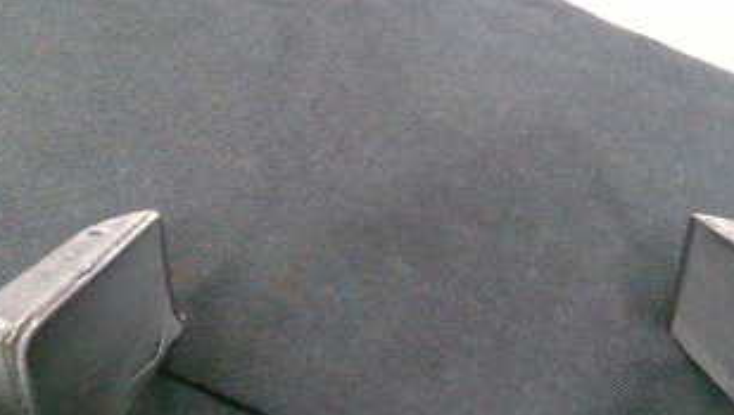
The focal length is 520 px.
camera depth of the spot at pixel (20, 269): 0.098 metres.
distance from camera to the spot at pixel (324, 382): 0.093 metres.
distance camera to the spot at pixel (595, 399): 0.094 metres.
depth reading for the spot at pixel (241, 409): 0.093 metres.
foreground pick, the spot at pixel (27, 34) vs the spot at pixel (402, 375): The spot at pixel (402, 375).
